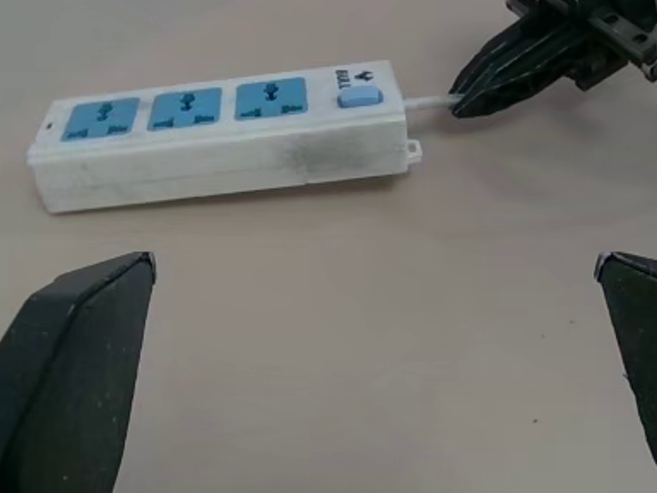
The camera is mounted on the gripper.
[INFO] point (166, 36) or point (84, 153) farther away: Point (166, 36).
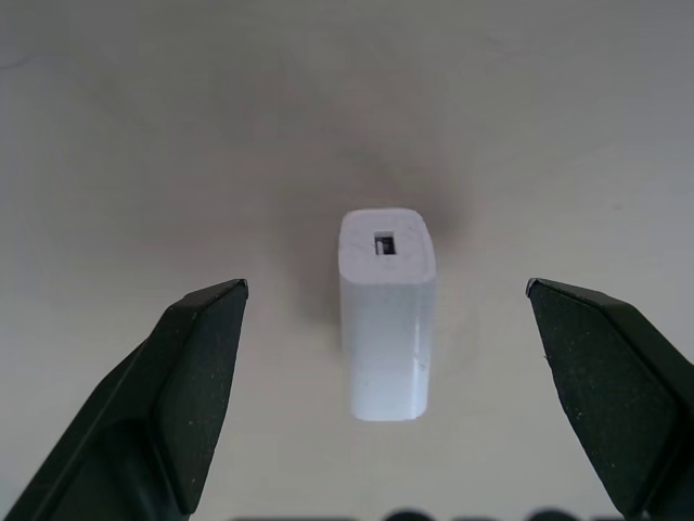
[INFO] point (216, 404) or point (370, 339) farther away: Point (370, 339).
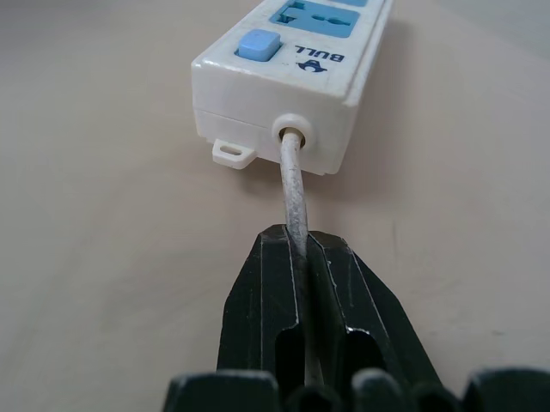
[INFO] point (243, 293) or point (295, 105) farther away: Point (295, 105).
